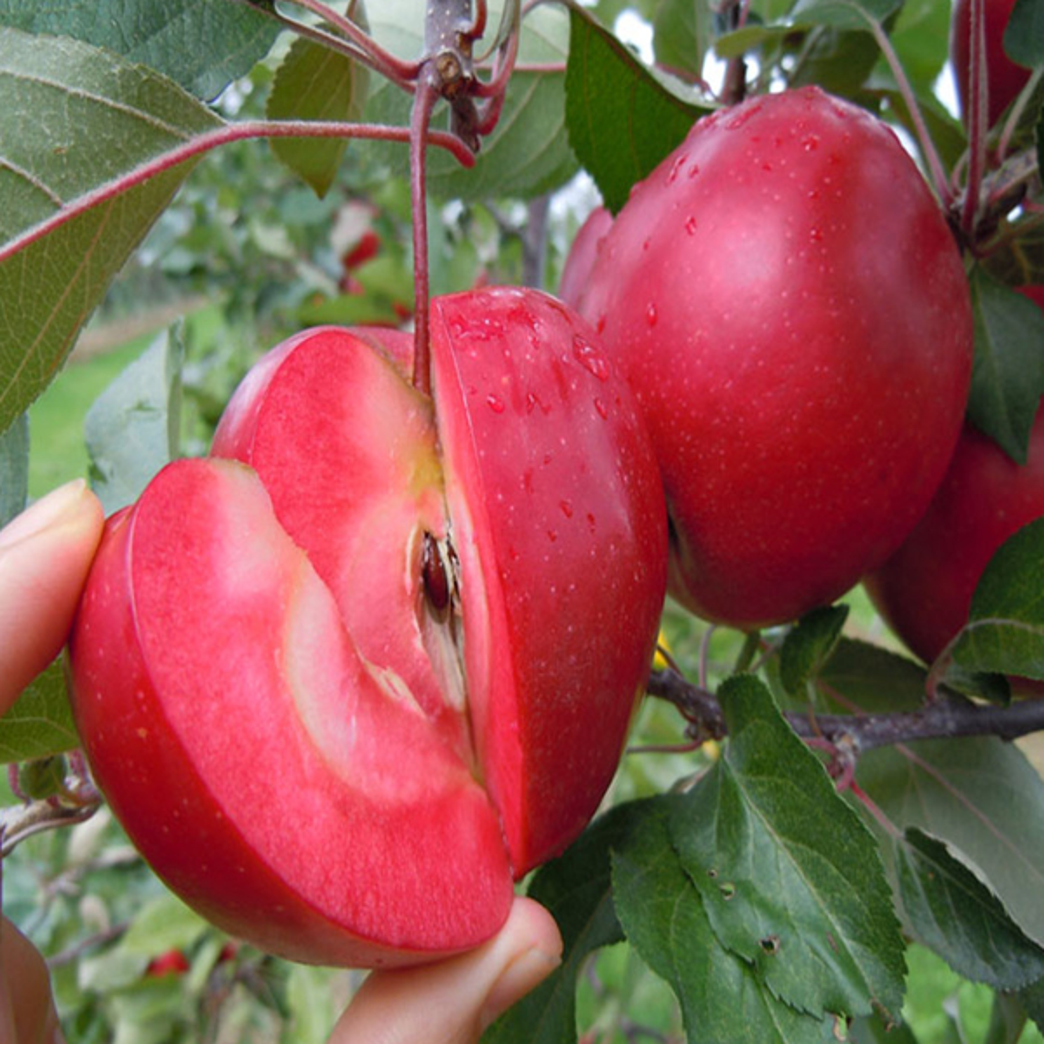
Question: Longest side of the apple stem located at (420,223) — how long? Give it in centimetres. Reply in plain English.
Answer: It's 4.4 cm long.

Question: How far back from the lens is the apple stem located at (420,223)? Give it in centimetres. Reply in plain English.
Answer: Roughly 22.9 cm from the viewpoint.

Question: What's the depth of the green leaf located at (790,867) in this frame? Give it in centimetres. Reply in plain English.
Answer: I'd estimate 23.2 cm.

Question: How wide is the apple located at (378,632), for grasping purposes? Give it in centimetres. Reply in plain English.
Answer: Around 7.1 cm, I'd say.

